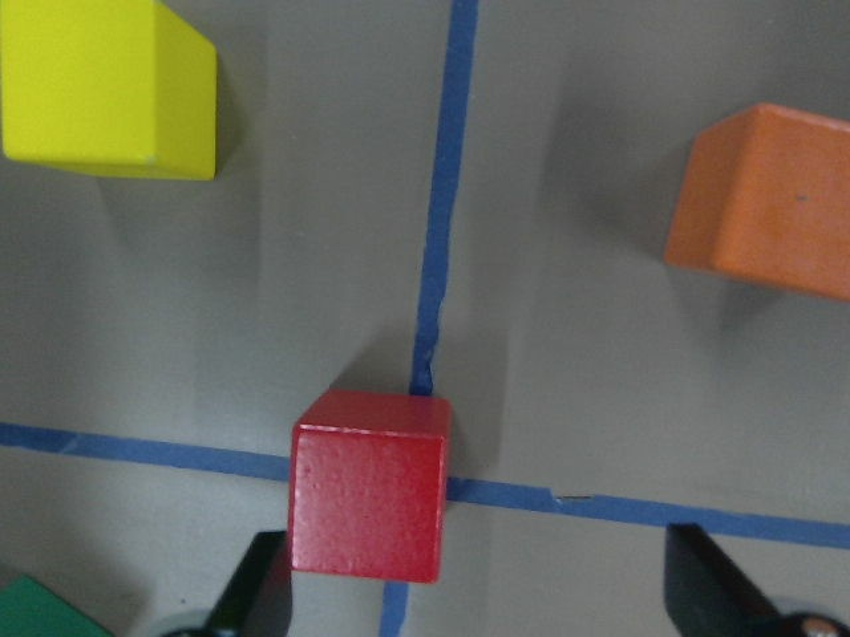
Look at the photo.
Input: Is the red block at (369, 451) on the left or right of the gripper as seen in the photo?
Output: left
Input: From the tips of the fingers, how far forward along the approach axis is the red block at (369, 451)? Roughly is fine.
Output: 3 centimeters
